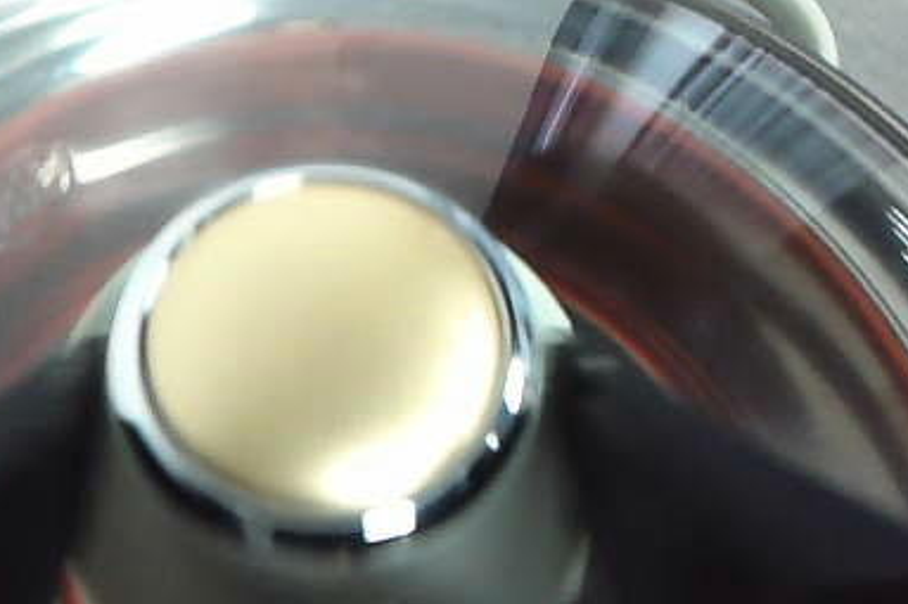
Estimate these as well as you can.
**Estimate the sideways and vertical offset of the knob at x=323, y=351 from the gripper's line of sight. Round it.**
Left 0.00 m and up 0.01 m.

